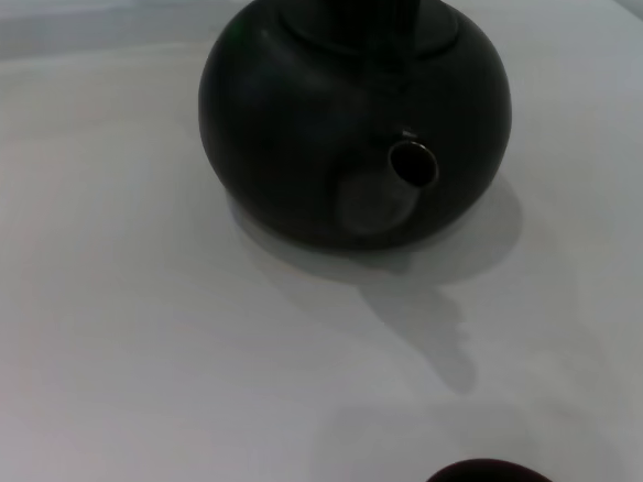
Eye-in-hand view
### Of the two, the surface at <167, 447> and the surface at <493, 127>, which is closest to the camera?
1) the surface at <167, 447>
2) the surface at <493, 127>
1

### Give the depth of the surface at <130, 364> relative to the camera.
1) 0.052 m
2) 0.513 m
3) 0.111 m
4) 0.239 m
4

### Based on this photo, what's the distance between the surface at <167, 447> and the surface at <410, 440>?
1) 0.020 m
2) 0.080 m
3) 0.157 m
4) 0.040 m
2

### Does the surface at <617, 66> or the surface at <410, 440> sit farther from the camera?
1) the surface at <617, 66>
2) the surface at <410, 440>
1

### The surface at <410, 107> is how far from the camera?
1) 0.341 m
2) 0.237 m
2

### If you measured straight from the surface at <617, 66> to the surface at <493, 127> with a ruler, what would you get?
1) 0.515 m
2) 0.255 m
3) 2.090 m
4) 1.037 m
2

